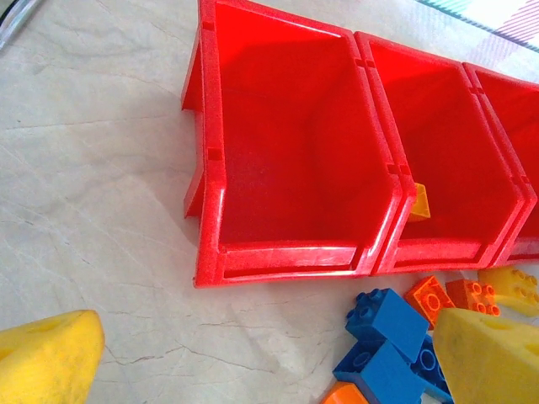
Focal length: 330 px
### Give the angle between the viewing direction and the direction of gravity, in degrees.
33 degrees

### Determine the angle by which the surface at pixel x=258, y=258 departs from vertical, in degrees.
36 degrees

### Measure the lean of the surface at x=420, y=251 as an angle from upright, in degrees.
32 degrees

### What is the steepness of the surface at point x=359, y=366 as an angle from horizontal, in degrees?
90 degrees

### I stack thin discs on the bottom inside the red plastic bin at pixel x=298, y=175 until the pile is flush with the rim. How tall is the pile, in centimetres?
7.8cm

